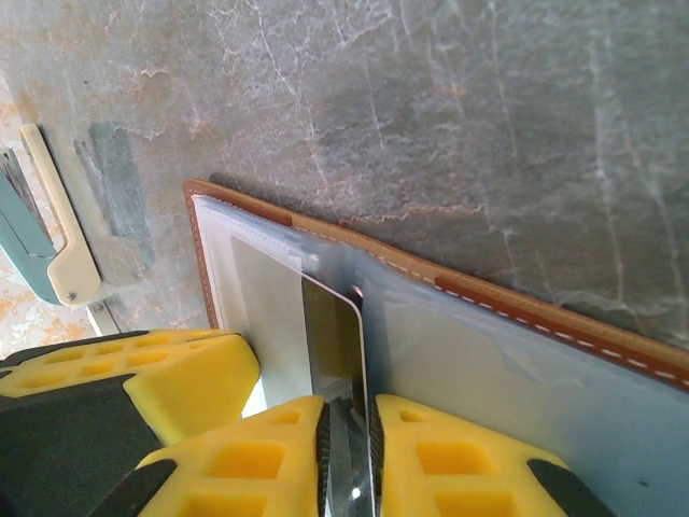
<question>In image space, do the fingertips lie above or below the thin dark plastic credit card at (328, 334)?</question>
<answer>The fingertips appear below the thin dark plastic credit card at (328, 334) in the shot.</answer>
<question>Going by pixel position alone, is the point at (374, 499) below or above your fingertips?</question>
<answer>In the shot, the point at (374, 499) is below the fingertips.</answer>
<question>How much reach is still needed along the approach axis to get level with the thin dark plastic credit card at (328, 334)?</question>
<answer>The thin dark plastic credit card at (328, 334) is 0.4 in ahead.</answer>
